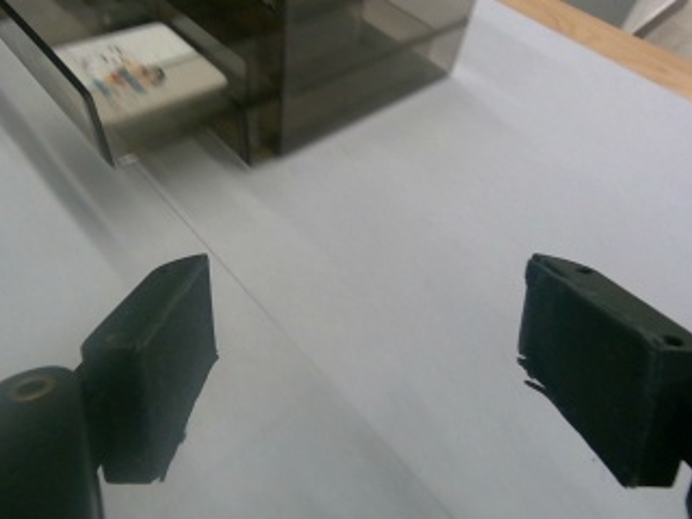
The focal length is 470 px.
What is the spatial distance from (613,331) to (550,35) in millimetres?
323

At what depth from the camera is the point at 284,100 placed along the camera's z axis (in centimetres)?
20.1

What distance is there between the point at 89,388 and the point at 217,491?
9.2 centimetres

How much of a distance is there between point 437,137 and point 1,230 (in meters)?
0.208

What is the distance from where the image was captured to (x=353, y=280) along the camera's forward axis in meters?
0.191

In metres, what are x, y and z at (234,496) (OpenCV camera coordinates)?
(-0.034, 0.072, 0.141)

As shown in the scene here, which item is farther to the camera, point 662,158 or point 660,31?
point 660,31

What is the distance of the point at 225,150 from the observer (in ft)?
0.744

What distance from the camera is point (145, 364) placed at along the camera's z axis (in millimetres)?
67

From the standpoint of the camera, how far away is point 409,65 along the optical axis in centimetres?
25.1

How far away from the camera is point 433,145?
24.7cm

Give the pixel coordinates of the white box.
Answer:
[141, 72]

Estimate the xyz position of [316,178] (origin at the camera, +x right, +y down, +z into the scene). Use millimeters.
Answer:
(-14, -38, 223)

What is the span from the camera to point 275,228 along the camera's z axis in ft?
0.664

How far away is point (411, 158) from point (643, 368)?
0.181 meters

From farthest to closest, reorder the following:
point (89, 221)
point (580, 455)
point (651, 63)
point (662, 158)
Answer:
point (651, 63)
point (662, 158)
point (89, 221)
point (580, 455)

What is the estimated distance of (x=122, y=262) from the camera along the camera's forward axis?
0.184 m

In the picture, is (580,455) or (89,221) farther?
(89,221)
